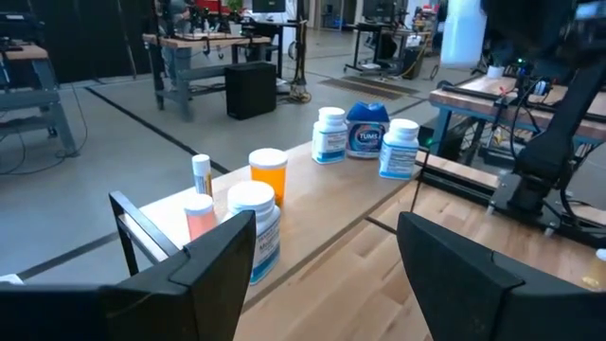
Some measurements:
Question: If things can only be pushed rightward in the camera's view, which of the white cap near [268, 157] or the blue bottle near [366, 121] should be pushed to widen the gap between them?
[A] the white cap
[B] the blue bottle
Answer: [B] the blue bottle

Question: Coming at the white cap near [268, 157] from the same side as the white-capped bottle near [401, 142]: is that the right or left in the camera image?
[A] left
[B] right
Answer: [B] right

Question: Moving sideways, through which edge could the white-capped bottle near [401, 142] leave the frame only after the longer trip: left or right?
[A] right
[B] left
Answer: [B] left

